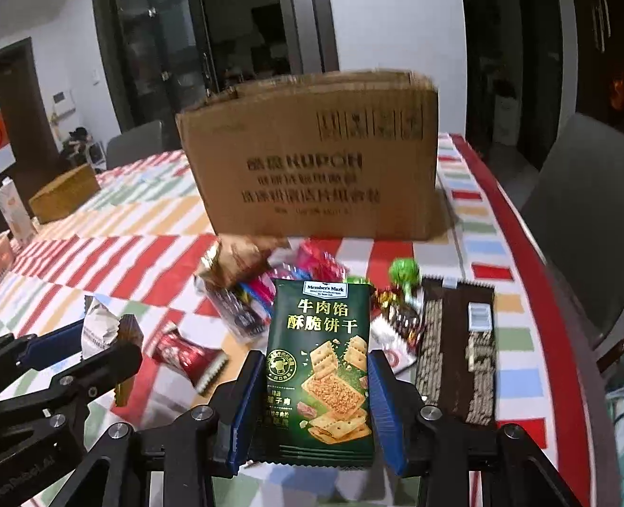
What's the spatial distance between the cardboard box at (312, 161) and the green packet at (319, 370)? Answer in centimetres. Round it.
They're about 18 centimeters apart.
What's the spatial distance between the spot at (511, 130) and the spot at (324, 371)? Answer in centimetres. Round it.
They're about 367 centimeters apart.
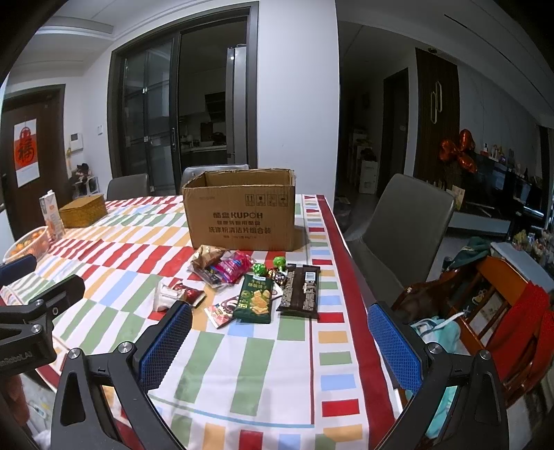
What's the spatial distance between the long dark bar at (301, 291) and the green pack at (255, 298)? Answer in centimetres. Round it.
They're about 7 centimeters apart.
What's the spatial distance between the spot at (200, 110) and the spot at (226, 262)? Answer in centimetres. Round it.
They're about 389 centimeters apart.
